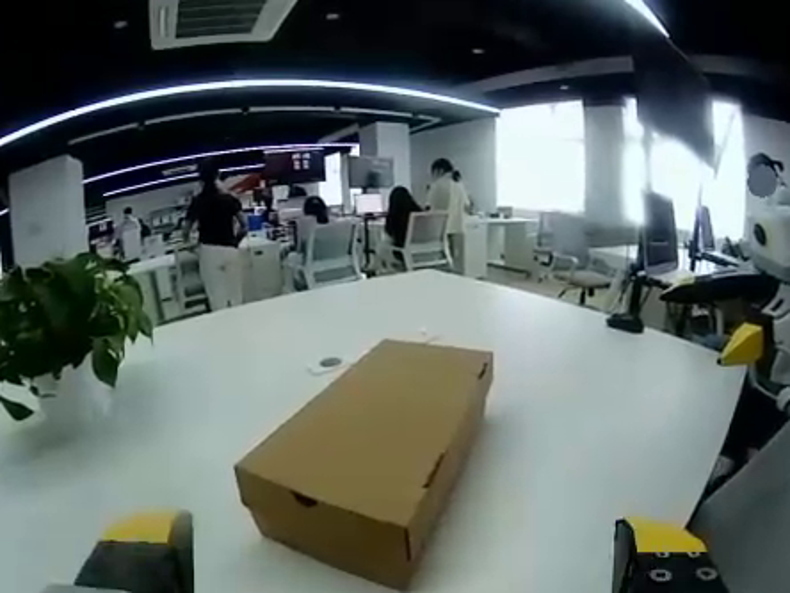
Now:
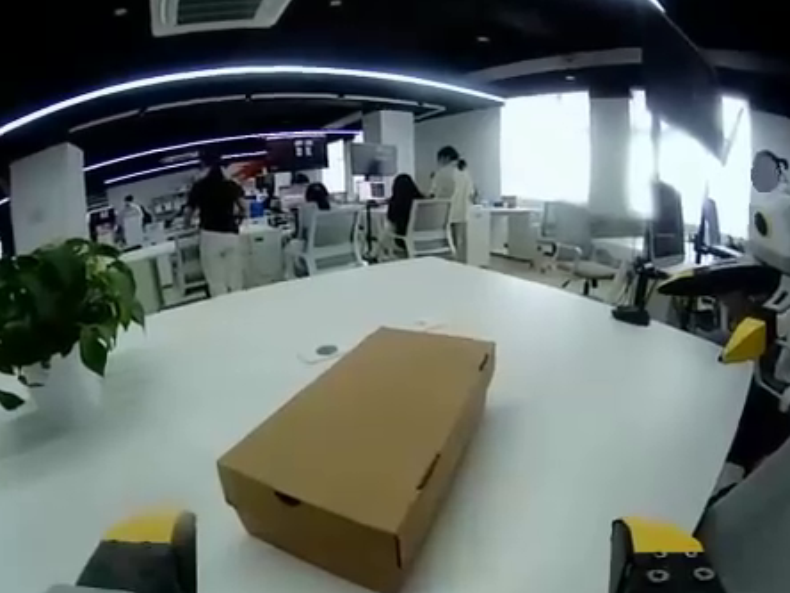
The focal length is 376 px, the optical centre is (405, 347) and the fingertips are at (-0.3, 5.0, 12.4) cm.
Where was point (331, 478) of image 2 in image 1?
[345, 478]
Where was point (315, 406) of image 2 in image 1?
[327, 415]
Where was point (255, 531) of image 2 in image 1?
[266, 531]
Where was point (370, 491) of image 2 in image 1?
[381, 489]
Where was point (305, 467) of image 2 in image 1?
[320, 470]
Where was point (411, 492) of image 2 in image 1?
[419, 490]
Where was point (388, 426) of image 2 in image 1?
[396, 431]
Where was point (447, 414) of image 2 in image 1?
[450, 418]
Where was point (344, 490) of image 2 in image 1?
[357, 489]
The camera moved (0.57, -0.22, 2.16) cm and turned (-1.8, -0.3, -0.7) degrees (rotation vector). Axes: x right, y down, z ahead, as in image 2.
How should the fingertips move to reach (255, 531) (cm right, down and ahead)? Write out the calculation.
Same point in image 1: (266, 531)
Lens distortion: too large to triangulate
Estimated depth ≈ 28.5 cm
Right of the camera ≈ -13.3 cm
Down from the camera ≈ 16.2 cm
Offset = (right, down, depth) - fingertips = (-13.3, 16.2, 28.5) - (-0.3, 5.0, 12.4) = (-13.0, 11.2, 16.1) cm
Is that point where the fingertips would close? no
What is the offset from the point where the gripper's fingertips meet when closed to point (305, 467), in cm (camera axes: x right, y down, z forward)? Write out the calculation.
Same point in image 1: (320, 470)
Lens distortion: too large to triangulate
Estimated depth ≈ 25.5 cm
Right of the camera ≈ -7.3 cm
Down from the camera ≈ 8.6 cm
Offset = (right, down, depth) - fingertips = (-7.3, 8.6, 25.5) - (-0.3, 5.0, 12.4) = (-7.0, 3.6, 13.1) cm
Is that point where the fingertips would close? no
